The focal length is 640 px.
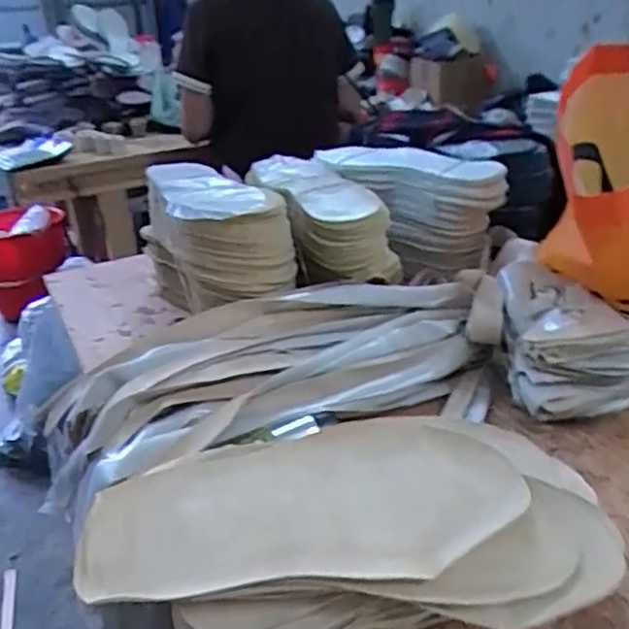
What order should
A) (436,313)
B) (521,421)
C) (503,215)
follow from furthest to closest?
(503,215) → (436,313) → (521,421)

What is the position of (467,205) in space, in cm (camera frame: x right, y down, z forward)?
(17.8, -12.7, 74.4)

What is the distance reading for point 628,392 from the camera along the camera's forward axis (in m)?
0.517

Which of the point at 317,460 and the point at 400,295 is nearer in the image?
the point at 317,460

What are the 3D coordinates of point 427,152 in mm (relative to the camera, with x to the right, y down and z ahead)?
(150, -214, 846)

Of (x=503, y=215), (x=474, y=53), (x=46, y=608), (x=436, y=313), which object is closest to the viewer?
(x=436, y=313)

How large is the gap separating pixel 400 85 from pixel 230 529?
2.190m

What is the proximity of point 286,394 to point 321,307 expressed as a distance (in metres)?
0.120

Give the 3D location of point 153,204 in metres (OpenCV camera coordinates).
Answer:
(-0.192, -0.132, 0.765)

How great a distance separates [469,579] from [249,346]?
30.6 centimetres

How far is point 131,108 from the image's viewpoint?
1.981 m

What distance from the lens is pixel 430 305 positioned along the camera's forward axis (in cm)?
61.6

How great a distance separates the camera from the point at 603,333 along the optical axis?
0.516 meters

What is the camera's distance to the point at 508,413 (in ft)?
1.817

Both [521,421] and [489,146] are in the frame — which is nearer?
[521,421]

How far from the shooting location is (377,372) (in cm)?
55.8

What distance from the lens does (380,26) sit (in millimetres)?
2372

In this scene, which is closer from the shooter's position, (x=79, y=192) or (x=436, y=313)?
(x=436, y=313)

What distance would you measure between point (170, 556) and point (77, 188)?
140.7cm

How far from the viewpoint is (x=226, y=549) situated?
34.1 cm

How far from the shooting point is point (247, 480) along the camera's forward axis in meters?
0.371

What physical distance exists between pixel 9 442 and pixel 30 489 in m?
0.137

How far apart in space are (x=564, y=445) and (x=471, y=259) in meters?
0.293
